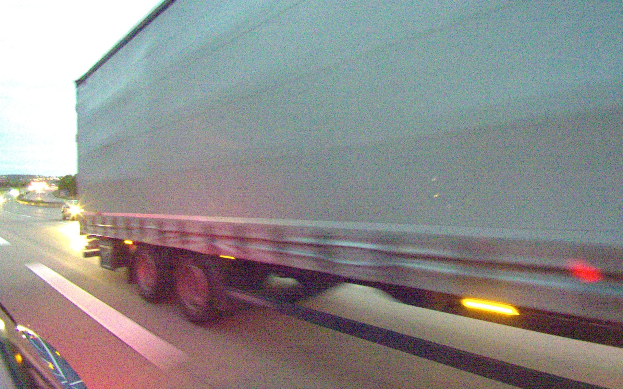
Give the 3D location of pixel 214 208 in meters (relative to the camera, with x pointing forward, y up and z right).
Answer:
(3.24, -0.15, -0.93)

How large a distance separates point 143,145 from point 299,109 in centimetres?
286

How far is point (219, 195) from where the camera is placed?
3.26 meters

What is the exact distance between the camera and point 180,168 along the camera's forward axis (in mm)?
3813

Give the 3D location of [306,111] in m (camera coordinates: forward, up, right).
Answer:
(2.55, 0.63, 0.00)

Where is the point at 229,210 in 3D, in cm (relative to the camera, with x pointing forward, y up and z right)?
(312, -16, -75)

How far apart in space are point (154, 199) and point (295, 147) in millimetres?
2563

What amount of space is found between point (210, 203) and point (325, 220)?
1.65 m

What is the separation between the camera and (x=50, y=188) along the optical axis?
26.6 feet

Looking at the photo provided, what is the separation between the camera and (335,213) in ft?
7.43

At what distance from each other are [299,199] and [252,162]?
675 mm

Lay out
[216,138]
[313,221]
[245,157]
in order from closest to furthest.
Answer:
[313,221]
[245,157]
[216,138]

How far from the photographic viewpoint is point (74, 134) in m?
6.94

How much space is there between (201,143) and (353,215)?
206cm

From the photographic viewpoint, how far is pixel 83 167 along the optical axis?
6368 millimetres

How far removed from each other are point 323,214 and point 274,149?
2.49ft

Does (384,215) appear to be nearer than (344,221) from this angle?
Yes

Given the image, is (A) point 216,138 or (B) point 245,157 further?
(A) point 216,138

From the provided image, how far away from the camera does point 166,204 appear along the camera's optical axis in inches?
161

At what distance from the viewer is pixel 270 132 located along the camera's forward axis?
9.19ft

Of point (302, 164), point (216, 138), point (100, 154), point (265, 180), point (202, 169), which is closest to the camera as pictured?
point (302, 164)

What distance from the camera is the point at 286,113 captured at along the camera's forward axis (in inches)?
105

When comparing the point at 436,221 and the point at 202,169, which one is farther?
the point at 202,169
